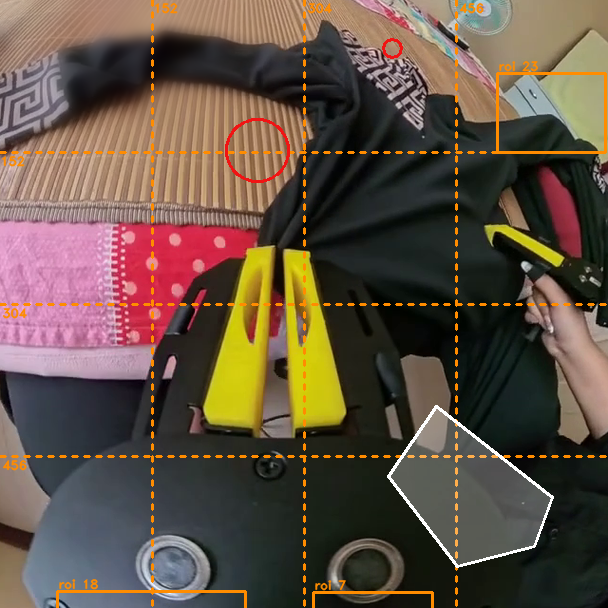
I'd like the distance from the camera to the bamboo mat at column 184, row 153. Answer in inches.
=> 8.5 inches
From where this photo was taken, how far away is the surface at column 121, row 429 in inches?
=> 7.1 inches
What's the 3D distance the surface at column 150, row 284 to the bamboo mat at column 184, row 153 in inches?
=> 5.2 inches
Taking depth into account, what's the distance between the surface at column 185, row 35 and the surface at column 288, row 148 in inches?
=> 8.2 inches
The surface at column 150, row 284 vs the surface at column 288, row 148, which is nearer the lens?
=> the surface at column 150, row 284
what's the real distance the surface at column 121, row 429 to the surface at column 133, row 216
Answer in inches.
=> 7.1 inches
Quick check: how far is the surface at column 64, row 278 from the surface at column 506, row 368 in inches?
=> 30.3 inches
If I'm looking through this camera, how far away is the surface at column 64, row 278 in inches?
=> 6.5 inches
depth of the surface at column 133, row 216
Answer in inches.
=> 7.5 inches
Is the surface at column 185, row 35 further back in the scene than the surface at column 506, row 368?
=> no
